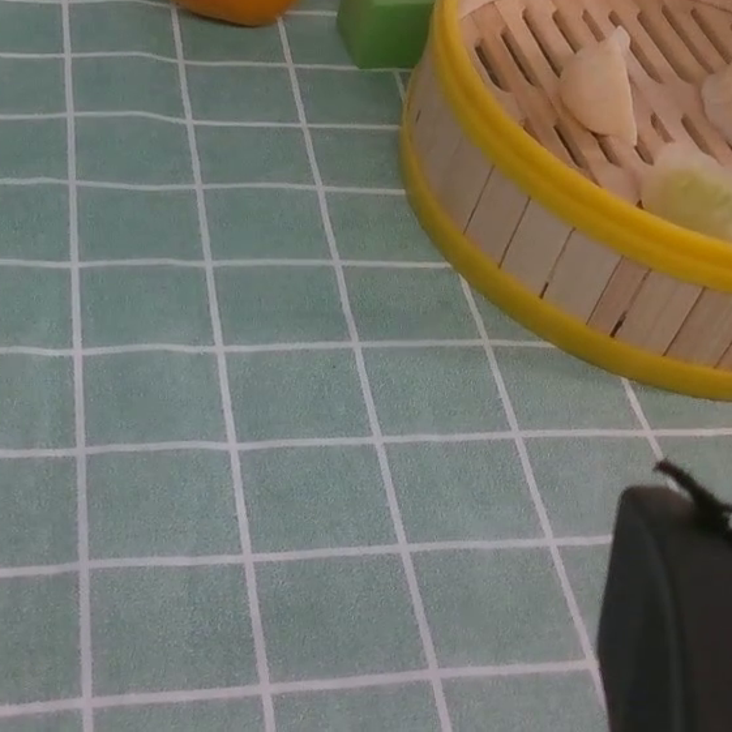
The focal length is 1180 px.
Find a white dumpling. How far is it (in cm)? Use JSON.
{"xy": [596, 94], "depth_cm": 46.0}
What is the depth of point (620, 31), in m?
0.472
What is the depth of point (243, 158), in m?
0.467
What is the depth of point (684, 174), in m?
0.422
